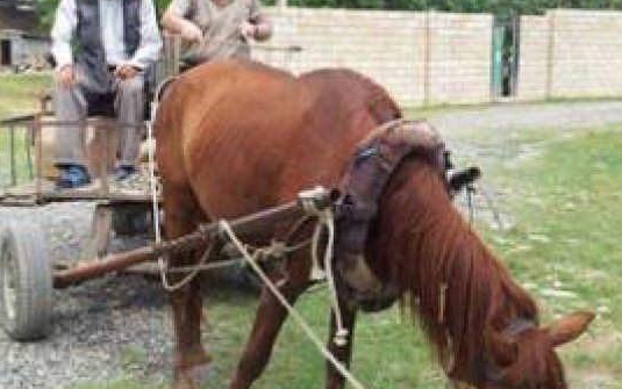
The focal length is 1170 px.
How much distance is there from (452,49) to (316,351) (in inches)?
766

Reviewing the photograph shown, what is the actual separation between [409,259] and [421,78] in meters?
20.7

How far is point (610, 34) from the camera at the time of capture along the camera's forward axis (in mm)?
27646

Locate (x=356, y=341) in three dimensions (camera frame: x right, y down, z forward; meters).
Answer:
(0.24, 0.78, 6.17)

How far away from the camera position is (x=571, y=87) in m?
27.1

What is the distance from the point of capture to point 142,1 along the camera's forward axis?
22.7 feet

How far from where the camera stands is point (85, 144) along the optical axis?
654 cm

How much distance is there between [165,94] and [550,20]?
21.9 m

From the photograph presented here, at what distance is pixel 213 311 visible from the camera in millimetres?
6850

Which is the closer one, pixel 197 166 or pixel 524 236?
pixel 197 166

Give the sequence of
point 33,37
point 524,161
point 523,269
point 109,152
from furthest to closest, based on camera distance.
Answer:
1. point 33,37
2. point 524,161
3. point 523,269
4. point 109,152

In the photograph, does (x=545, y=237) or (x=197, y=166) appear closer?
(x=197, y=166)

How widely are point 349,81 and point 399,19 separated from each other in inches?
770

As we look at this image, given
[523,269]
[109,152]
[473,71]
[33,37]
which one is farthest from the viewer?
[33,37]

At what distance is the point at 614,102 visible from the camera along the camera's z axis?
2529cm

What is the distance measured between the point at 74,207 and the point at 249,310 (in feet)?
13.4

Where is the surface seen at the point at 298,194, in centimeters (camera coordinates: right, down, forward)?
(-5, 0, 435)

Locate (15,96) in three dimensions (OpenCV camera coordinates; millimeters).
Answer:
(-7534, -2491, 29660)

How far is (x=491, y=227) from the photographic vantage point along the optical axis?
9.27m

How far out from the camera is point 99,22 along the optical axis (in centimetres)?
682

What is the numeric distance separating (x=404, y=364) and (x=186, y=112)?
162cm

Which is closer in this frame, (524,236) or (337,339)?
(337,339)

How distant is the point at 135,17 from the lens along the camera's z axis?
6864mm
